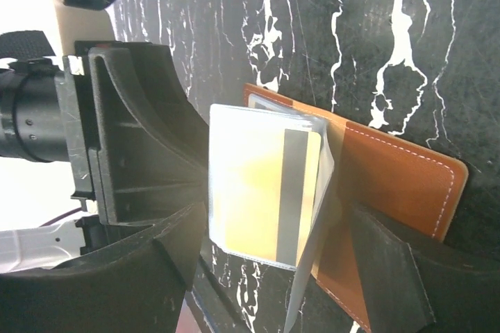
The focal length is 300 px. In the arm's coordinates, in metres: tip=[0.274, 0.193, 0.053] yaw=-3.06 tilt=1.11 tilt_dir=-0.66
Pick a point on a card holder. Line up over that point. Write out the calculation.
Card holder: at (398, 177)
Spot straight below the gripper: (308, 195)
Gap right in the picture ~ 0.047 m
Gap up in the picture ~ 0.017 m
Picture right, in the arm's axes = (cos(yaw), sin(yaw)) = (cos(-3.06), sin(-3.06)) = (-0.997, -0.082)
Picture up, in the arm's axes = (-sin(yaw), cos(yaw)) = (0.082, -0.997)
Move = gap right * picture right + gap up * picture up = 0.047 * (-0.997, -0.082) + 0.017 * (0.082, -0.997) = (-0.045, -0.021) m
Goal = tip + move = (0.274, 0.193) + (-0.045, -0.021) = (0.229, 0.172) m
Distance to move = sqrt((-0.045)**2 + (-0.021)**2) = 0.050 m
Lined up before moving (within 0.02 m)? 0.050 >= 0.02, so no
